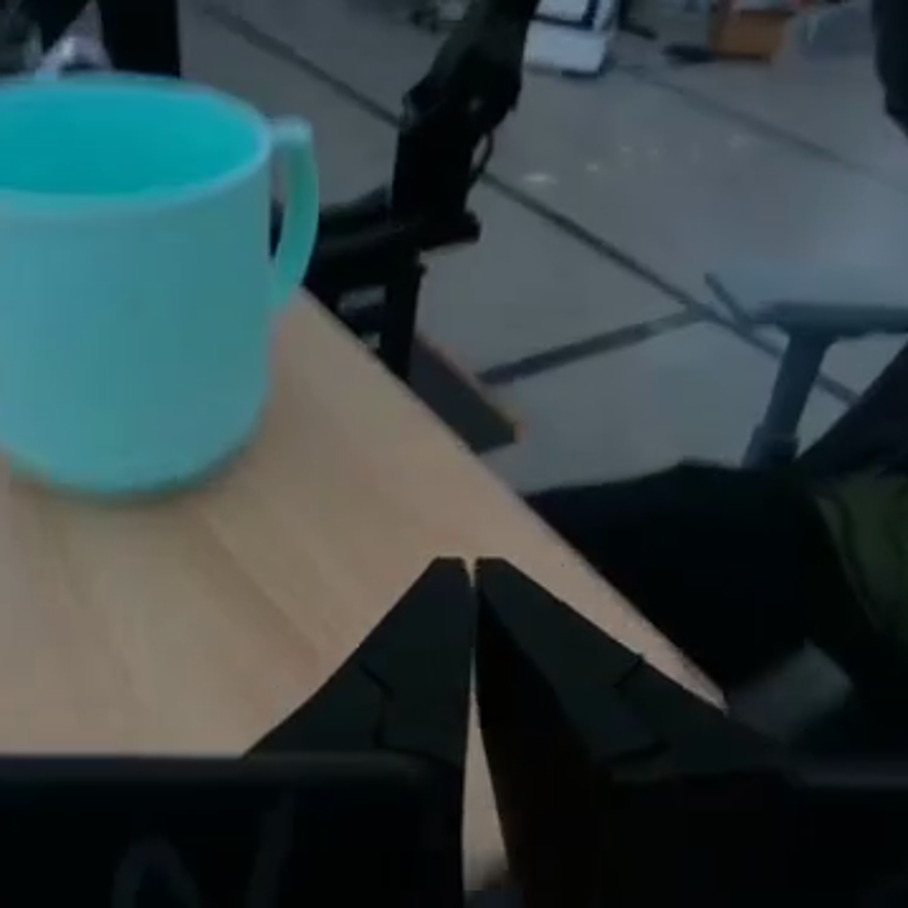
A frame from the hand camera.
Gripper vs the cyan mug at pixel (87, 178) in the camera picture: move up or move down to point straight at it?
Up
Still short of the cyan mug at pixel (87, 178) after the jaws advance 6.9 cm straight ahead?
Yes
Is the gripper more to the left than the cyan mug at pixel (87, 178) is?
No
